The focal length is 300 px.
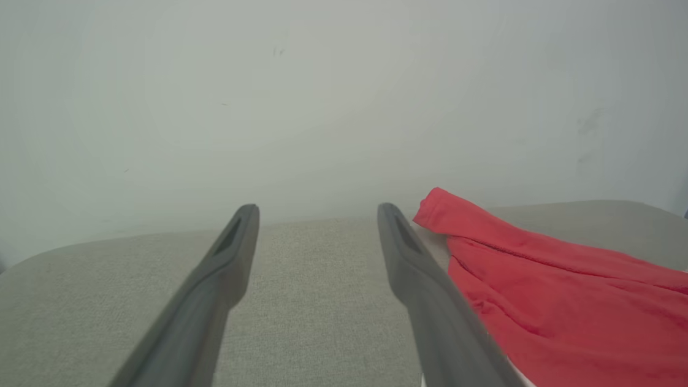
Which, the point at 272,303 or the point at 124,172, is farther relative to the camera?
the point at 124,172

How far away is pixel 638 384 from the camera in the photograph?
0.228 metres

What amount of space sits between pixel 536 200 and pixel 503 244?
1.760 feet

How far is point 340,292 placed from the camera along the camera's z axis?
31.4 cm

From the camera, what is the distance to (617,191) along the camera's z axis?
32.66 inches

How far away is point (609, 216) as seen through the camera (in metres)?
0.515

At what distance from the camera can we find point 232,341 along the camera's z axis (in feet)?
0.833

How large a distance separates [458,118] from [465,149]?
7.6 centimetres

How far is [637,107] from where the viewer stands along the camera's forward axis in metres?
0.732

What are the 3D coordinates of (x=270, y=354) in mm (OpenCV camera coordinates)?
(-61, 134, 245)

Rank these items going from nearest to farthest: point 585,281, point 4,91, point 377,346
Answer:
point 377,346 < point 585,281 < point 4,91

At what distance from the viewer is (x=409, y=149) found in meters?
0.653

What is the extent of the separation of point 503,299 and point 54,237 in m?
0.804

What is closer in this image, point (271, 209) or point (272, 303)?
point (272, 303)

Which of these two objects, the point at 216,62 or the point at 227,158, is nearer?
the point at 216,62

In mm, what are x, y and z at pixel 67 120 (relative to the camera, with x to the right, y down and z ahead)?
(-497, -132, 495)

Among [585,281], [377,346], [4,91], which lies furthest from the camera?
[4,91]

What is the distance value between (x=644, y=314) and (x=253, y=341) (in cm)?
35.2

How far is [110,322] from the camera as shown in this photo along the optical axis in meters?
0.267

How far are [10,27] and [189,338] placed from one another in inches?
27.40

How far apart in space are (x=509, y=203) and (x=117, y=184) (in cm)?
88.7

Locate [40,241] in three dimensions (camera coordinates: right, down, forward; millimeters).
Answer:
(-636, 101, 568)

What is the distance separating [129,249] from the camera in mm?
393
